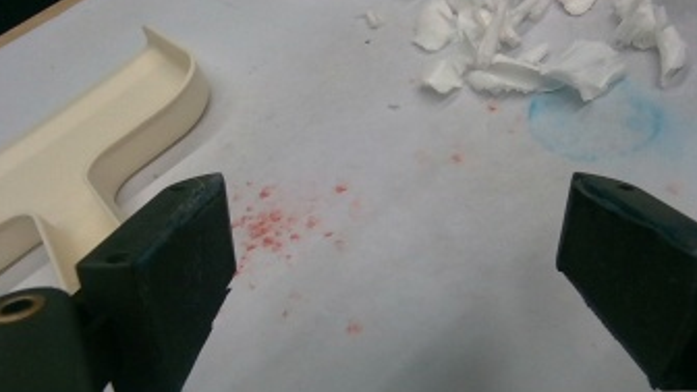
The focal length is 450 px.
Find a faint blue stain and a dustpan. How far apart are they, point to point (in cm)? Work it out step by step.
Faint blue stain: pixel (586, 121), depth ≈ 16.4 cm
Dustpan: pixel (61, 156), depth ≈ 23.1 cm
Gap in the image plane ≈ 24.0 cm
Depth gap = 23.1 - 16.4 = 6.7 cm
Total distance = √(gap in the image plane² + depth gap²) = √(24.0² + 6.7²) = 24.9 cm
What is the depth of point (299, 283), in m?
0.15
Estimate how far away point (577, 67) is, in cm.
16.9
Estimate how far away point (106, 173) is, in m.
0.20
